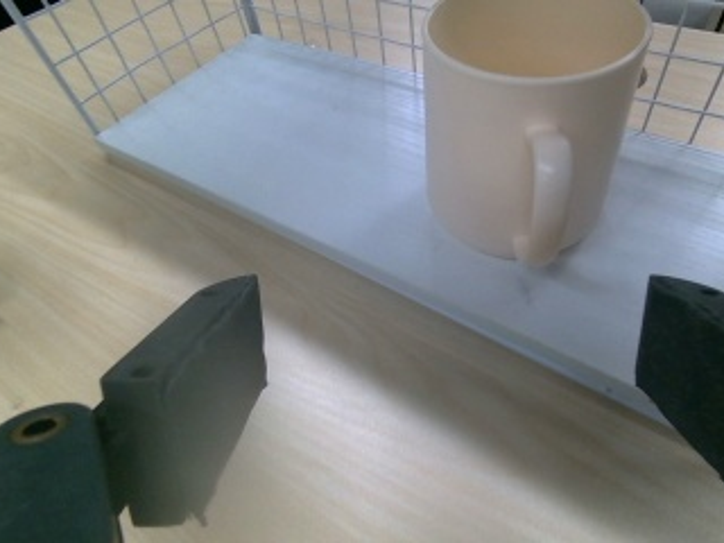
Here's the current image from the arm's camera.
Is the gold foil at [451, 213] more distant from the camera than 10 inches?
no gold foil in view

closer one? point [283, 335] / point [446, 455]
point [446, 455]

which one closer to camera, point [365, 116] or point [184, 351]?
point [184, 351]

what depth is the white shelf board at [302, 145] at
11.7 inches

